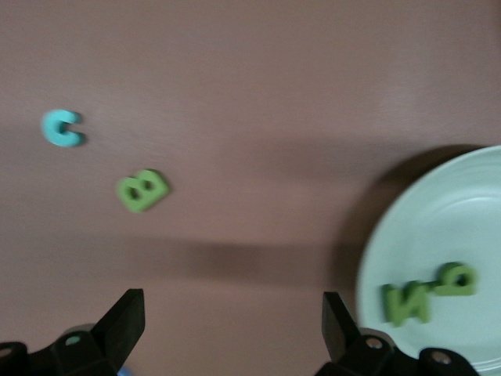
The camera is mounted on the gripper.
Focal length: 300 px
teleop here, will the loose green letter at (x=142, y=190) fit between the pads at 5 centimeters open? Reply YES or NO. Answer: YES
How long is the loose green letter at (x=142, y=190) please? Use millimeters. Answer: 34 millimeters
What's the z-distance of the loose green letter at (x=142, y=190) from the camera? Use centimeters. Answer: 21.4 centimeters
